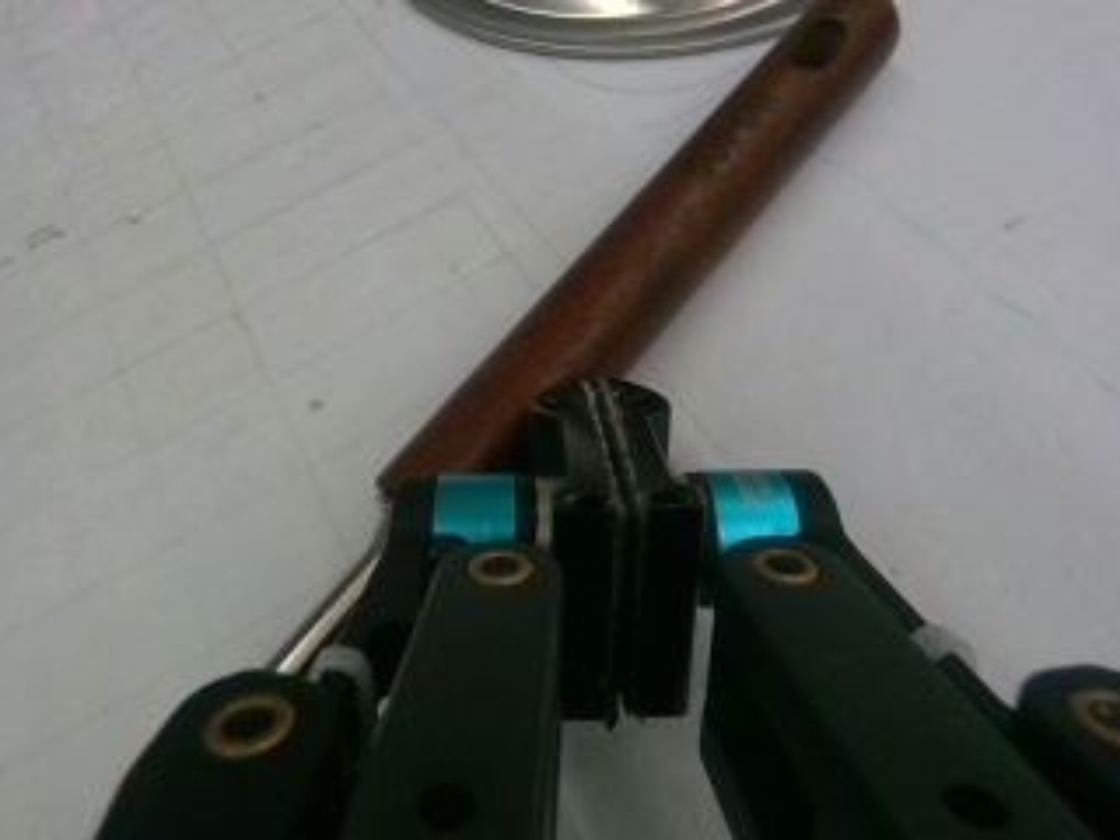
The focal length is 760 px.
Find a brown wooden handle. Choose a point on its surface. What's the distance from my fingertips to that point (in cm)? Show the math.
Where the fingertips would meet: pixel (573, 463), depth ≈ 11.2 cm
Brown wooden handle: pixel (600, 316), depth ≈ 9.9 cm
Ahead = object depth − fingertip depth = 9.9 − 11.2 = -1.3 cm
Right of the fingertips ≈ 0.2 cm
Down from the fingertips ≈ -2.0 cm
Straight-line distance = √(ahead² + right² + down²) = √((-1.3)² + 0.2² + (-2.0)²) = 2.4 cm
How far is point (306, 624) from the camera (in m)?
0.105
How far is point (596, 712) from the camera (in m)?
0.078
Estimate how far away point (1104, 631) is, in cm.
8.9
